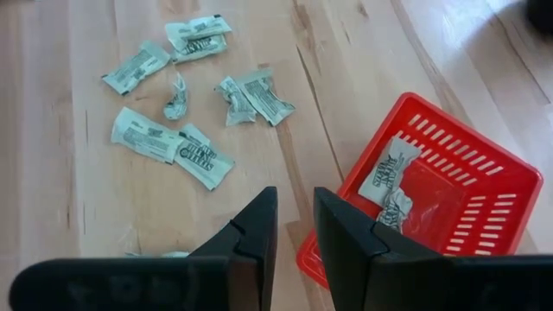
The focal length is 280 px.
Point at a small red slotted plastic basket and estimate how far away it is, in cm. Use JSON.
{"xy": [471, 186], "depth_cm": 23.6}
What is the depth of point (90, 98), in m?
0.26
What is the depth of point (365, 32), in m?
0.30
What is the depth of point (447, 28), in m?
0.30
